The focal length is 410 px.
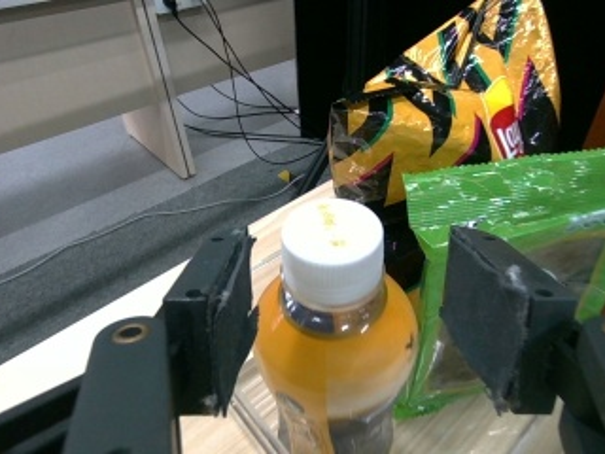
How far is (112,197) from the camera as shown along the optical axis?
1.560 metres

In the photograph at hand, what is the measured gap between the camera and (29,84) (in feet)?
3.733

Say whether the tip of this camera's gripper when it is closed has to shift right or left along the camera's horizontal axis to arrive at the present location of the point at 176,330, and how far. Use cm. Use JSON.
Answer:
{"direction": "left", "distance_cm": 3.5}

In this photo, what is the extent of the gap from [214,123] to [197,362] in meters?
2.003

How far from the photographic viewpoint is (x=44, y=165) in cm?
175.5

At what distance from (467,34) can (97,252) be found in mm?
1365

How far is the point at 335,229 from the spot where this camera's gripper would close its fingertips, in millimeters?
9

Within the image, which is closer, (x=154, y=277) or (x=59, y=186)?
(x=154, y=277)

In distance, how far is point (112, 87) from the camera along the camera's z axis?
4.213 feet

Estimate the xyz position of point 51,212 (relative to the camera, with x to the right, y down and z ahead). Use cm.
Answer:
(-90.0, -5.1, 150.0)

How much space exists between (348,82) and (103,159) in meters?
1.107

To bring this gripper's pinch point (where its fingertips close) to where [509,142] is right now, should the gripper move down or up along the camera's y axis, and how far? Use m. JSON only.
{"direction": "up", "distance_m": 0.044}

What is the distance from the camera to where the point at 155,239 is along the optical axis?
1379 mm

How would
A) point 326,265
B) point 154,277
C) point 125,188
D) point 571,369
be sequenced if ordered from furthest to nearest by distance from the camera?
point 125,188 > point 154,277 > point 326,265 > point 571,369

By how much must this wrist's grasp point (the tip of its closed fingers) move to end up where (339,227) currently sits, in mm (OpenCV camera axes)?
(-3, -7, 6)

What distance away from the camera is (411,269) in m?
0.218

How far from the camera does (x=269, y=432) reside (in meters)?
0.244

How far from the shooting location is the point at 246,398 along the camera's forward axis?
261mm

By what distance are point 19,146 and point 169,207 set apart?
47.5cm

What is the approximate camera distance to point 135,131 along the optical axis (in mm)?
1813

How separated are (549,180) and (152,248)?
1.320 m

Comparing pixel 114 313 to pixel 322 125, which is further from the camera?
pixel 322 125

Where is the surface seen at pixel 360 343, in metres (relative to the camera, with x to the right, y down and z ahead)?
(0.018, 0.035, 0.124)

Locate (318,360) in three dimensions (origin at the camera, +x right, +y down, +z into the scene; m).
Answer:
(0.005, 0.041, 0.125)

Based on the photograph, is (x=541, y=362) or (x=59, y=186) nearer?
(x=541, y=362)

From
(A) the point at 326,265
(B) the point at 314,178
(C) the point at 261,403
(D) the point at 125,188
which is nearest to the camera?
(A) the point at 326,265

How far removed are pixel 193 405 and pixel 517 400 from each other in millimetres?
60
